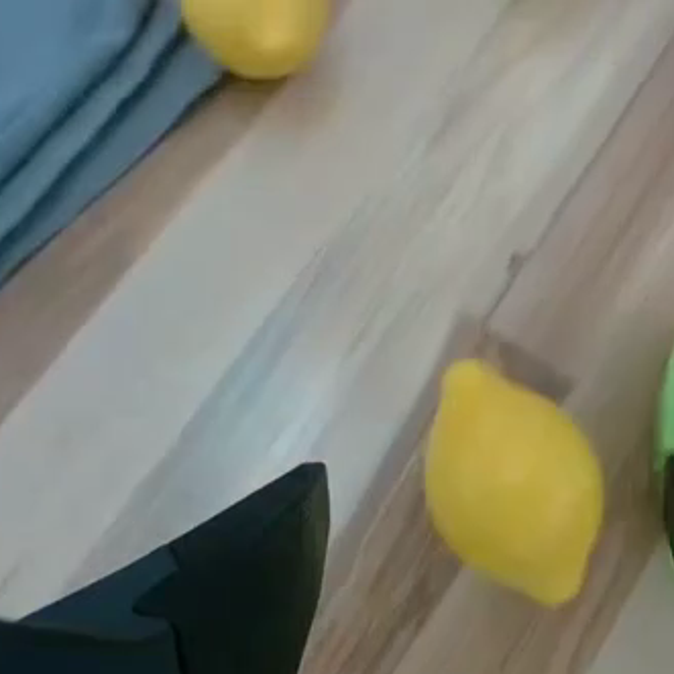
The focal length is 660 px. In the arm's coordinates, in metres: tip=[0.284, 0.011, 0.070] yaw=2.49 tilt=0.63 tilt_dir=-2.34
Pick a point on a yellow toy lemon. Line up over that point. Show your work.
Yellow toy lemon: pixel (514, 471)
Where the gripper would land: (458, 510)
Offset right in the image ≈ 0.013 m
Offset up in the image ≈ 0.008 m
Image right, in the arm's axes = (cos(yaw), sin(yaw)) = (cos(2.49), sin(2.49)) = (-0.795, 0.606)
Image up, in the arm's axes = (-sin(yaw), cos(yaw)) = (-0.606, -0.795)
Move = offset right × image right + offset up × image up = 0.013 × (-0.795, 0.606) + 0.008 × (-0.606, -0.795) = (-0.015, 0.002) m
Target = tip + move = (0.284, 0.011) + (-0.015, 0.002) = (0.269, 0.013) m
Length of the move = √((-0.015)² + 0.002²) = 0.015 m
Lined up before the move (within 0.02 m)? 0.015 < 0.02, so yes
